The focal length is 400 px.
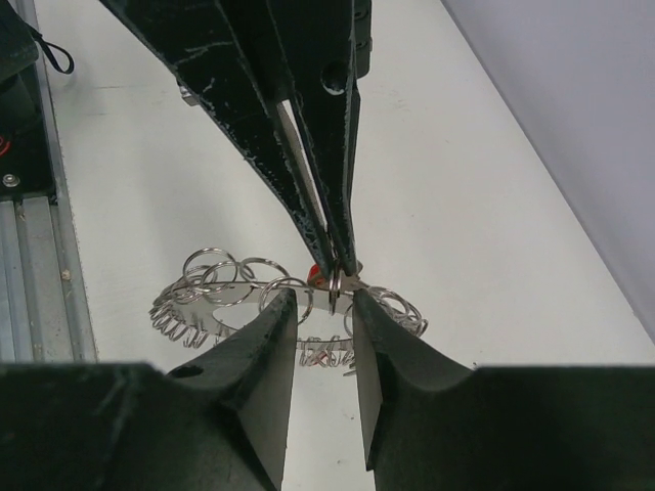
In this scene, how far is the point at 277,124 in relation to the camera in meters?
0.117

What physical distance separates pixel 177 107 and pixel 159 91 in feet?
0.108

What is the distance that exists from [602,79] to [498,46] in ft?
0.684

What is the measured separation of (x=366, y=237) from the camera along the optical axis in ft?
1.665

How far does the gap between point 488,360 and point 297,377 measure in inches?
9.49

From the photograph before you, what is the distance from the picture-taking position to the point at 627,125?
57.3 centimetres

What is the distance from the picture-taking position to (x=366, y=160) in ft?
1.845

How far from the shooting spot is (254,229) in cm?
46.6

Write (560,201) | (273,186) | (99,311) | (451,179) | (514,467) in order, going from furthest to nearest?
(560,201)
(451,179)
(99,311)
(273,186)
(514,467)

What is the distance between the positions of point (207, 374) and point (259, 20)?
8.3cm

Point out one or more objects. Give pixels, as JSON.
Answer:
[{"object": "red tag", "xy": [312, 271]}, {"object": "keyring", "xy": [223, 286]}]

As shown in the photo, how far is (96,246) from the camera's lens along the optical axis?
1.327ft

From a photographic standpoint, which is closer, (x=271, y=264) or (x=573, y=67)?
(x=271, y=264)

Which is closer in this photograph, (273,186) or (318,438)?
(273,186)

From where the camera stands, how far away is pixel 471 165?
623mm

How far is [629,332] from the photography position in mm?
575

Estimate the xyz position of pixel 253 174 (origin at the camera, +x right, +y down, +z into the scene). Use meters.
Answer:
(-0.094, -0.092, 0.497)

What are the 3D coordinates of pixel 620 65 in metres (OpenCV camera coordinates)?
(0.419, -0.262, 0.566)
